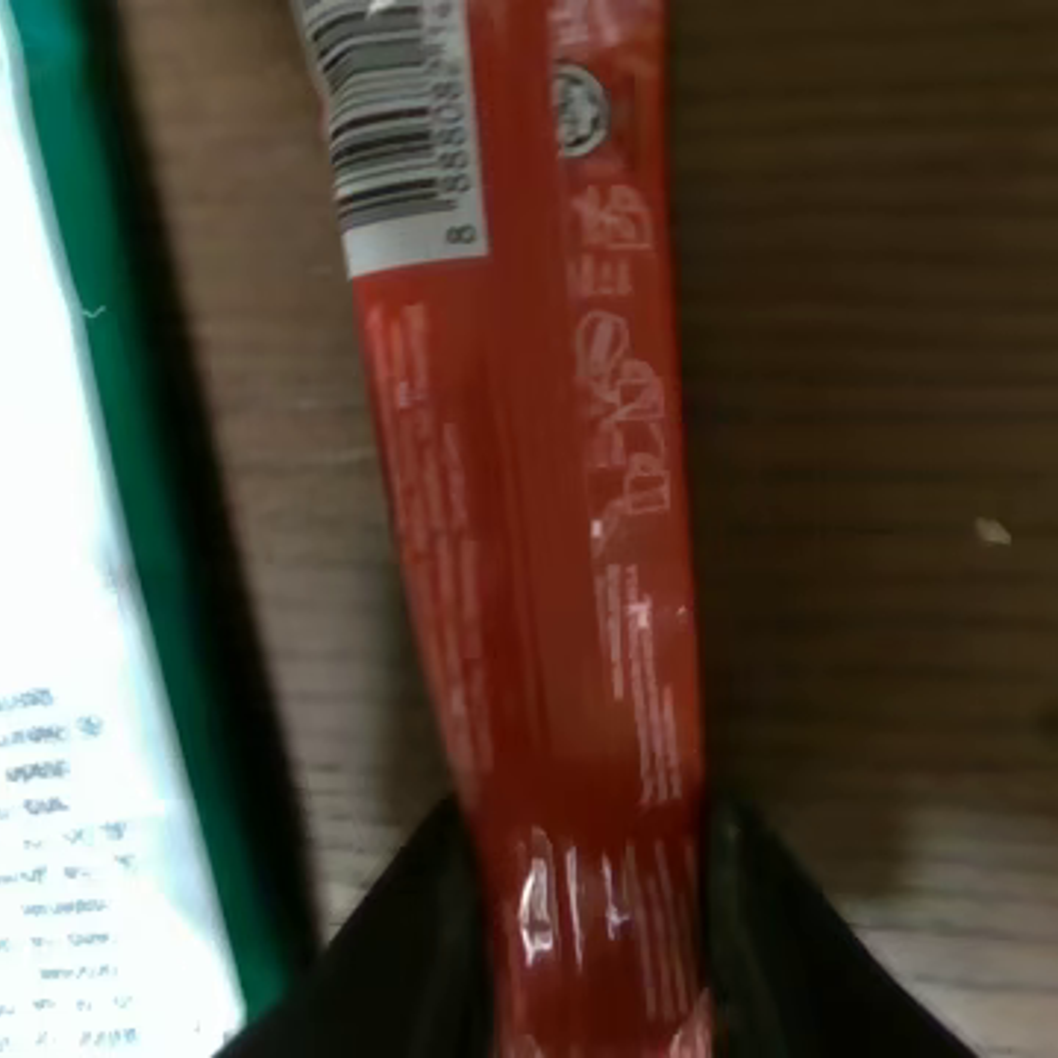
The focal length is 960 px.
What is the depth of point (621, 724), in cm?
8.2
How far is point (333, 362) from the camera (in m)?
0.10
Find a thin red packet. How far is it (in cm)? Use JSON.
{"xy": [492, 92], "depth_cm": 7.7}
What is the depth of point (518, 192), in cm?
7.8
